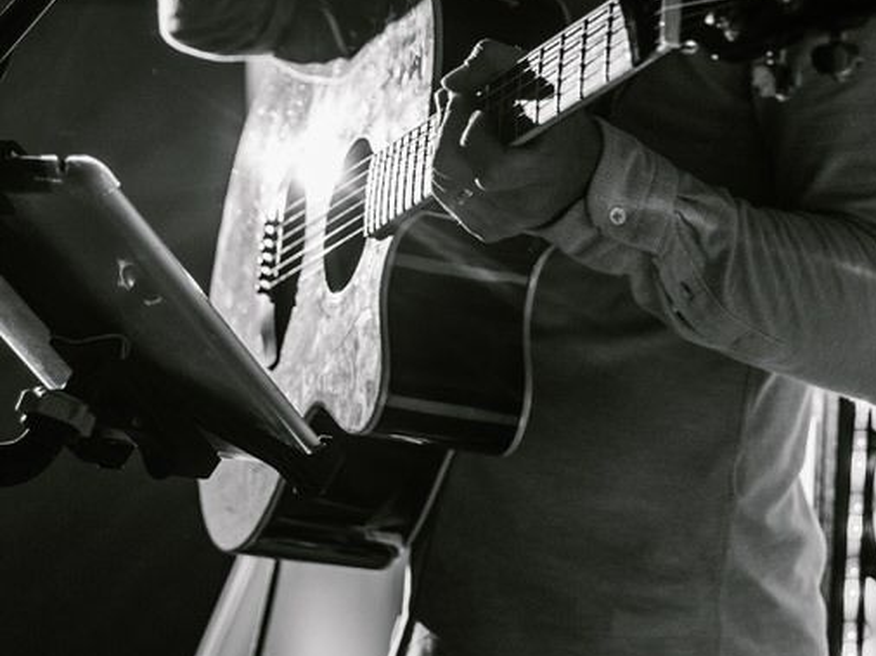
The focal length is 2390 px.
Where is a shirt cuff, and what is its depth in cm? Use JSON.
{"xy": [618, 206], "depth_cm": 167.3}
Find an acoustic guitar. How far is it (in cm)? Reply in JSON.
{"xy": [430, 281], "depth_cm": 187.8}
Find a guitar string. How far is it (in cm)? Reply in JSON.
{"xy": [348, 189], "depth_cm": 201.7}
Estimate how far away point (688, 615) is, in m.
1.835
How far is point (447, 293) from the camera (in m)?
1.877
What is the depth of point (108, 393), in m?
1.714
